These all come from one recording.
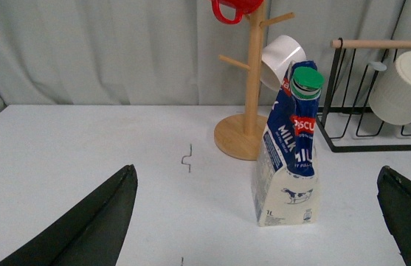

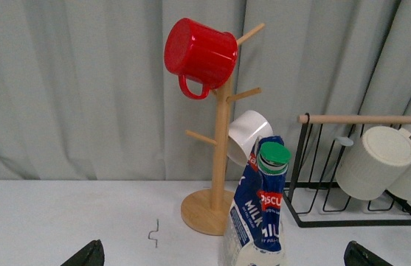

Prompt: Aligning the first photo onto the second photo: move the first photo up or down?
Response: Down

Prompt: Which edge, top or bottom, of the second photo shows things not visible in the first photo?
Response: Top

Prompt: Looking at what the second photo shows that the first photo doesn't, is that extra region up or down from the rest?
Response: Up

